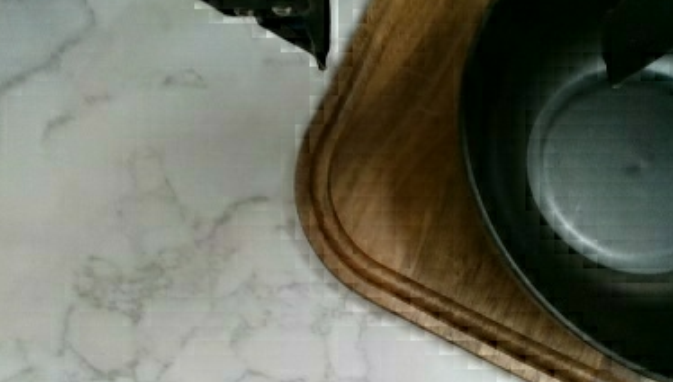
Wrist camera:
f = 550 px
Operator: Answer this for the image: pixel x=171, y=262 closer to the camera than pixel x=535, y=368?
Robot: Nope.
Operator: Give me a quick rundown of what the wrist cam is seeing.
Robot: A wooden board with rounded corners and a groove along its edge lies on a white, grey-veined marble-look surface. A dark round pan or bowl rests on the board at the right, cut off by the frame. Black gripper tips poke in from the top.
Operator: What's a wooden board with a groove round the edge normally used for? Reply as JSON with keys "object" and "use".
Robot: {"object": "wooden cutting board", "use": "cutting and preparing food"}
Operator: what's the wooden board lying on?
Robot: a white marble-look surface
Operator: how far behind pixel x=511, y=29, depth-wise, is the bowl at x=619, y=173? Answer in a sentence.
Robot: The bowl at x=619, y=173 sits deeper in the scene than pixel x=511, y=29, by 3.2 centimeters.
